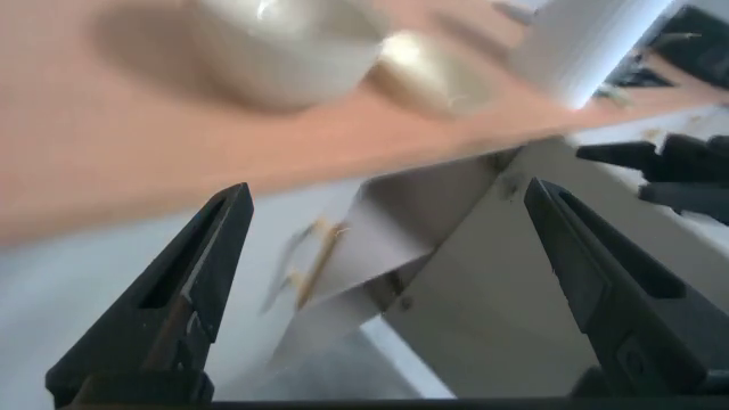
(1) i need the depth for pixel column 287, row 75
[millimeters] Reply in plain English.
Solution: The camera sees pixel column 287, row 75 at a depth of 227mm.
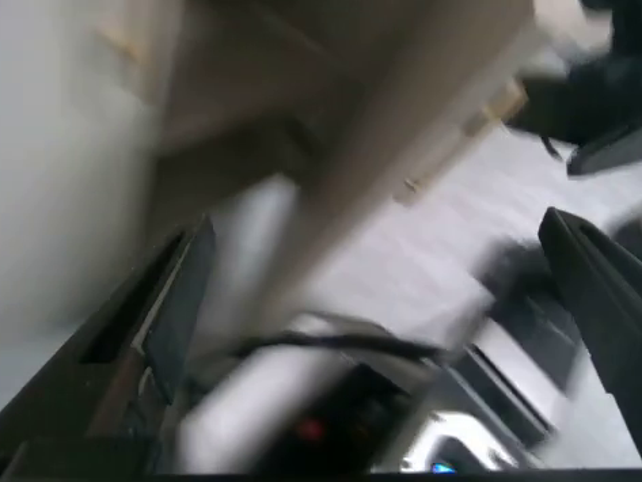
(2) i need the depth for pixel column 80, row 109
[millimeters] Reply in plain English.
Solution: The camera sees pixel column 80, row 109 at a depth of 343mm.
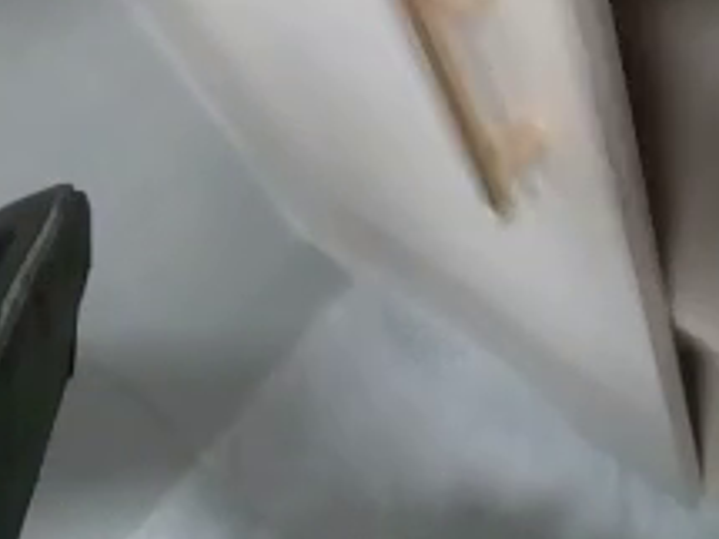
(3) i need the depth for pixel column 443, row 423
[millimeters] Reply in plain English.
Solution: The camera sees pixel column 443, row 423 at a depth of 1017mm.
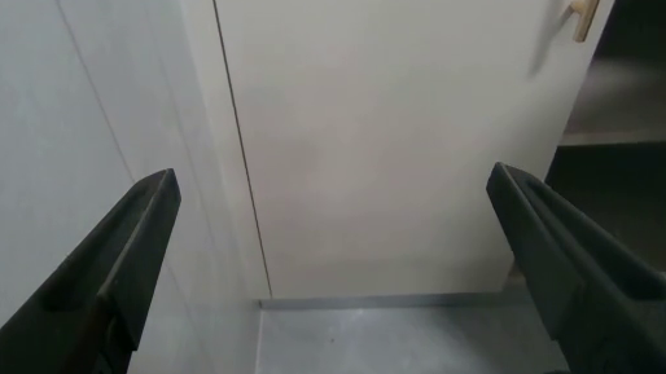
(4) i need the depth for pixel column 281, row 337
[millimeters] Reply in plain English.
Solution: The camera sees pixel column 281, row 337 at a depth of 770mm.
